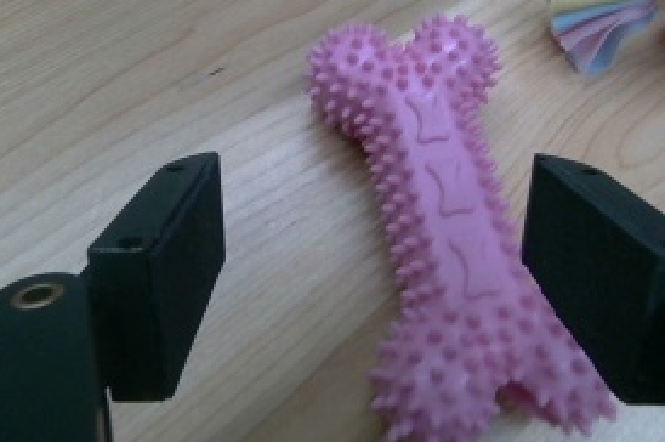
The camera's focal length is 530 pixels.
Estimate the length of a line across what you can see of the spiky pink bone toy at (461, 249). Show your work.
True size ≈ 10.6 cm
Edges: (415, 29), (495, 412)
Apparent size = √((495 - 415)² + (412 - 29)²) = 391 px
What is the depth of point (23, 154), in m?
0.166
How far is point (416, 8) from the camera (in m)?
0.196
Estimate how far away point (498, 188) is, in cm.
13.5
